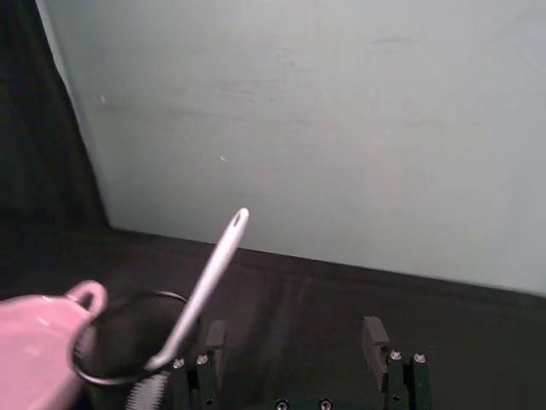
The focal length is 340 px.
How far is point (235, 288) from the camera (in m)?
0.442
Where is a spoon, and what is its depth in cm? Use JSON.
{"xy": [213, 272], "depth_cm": 24.0}
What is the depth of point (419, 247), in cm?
76.1
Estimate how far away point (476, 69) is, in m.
0.582
